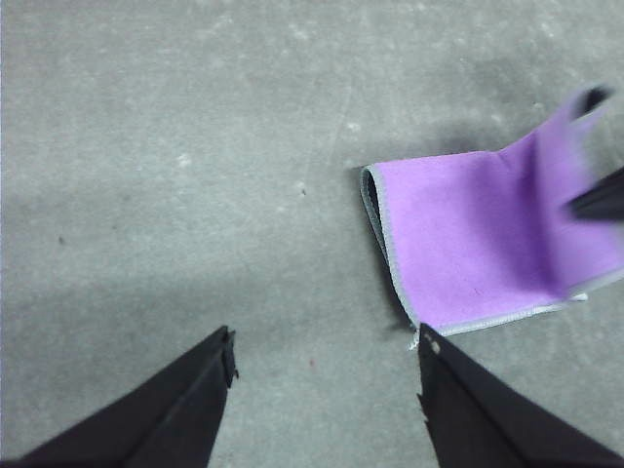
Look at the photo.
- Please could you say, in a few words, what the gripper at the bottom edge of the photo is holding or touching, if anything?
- Nothing
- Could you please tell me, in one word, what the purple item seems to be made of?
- Fabric
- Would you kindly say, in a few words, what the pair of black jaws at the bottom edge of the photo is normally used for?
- Grasping objects
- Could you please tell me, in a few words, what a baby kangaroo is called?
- A joey
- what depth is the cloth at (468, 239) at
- ~314 millimetres
